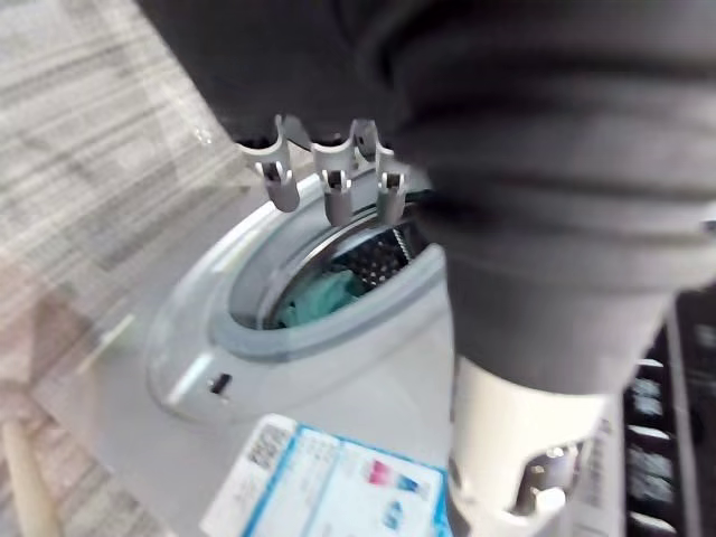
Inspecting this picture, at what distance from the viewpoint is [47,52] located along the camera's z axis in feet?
1.680

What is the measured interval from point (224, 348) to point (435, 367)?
21.4 cm

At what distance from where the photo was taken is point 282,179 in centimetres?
16.3

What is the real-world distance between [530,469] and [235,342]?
28.8cm

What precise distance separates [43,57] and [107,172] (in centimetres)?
18.2

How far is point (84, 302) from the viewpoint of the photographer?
21.17 inches

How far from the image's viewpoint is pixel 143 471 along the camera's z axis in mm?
239

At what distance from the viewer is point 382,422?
0.173 metres

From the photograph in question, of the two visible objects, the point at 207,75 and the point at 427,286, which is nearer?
the point at 207,75

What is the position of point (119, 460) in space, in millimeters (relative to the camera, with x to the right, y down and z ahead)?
(-196, 145, 264)

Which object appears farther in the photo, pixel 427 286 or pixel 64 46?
pixel 64 46

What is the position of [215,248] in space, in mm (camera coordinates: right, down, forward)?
(-237, -43, 524)

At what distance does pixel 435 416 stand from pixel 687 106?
0.150 metres

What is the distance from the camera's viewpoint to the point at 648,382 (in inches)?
7.04

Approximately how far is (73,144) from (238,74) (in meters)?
0.661

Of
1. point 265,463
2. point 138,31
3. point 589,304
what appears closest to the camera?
point 589,304

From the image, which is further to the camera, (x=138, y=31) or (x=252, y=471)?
(x=138, y=31)

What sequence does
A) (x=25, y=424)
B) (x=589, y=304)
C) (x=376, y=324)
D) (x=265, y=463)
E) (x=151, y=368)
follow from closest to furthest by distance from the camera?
(x=589, y=304) < (x=265, y=463) < (x=376, y=324) < (x=151, y=368) < (x=25, y=424)

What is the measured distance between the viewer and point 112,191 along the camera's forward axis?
0.577 metres

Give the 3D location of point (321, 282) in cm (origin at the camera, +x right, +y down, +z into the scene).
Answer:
(-7.1, 0.8, 52.2)

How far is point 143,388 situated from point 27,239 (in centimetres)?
36.2

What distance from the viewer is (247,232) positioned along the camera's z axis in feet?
1.737

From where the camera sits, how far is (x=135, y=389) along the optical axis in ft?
1.085
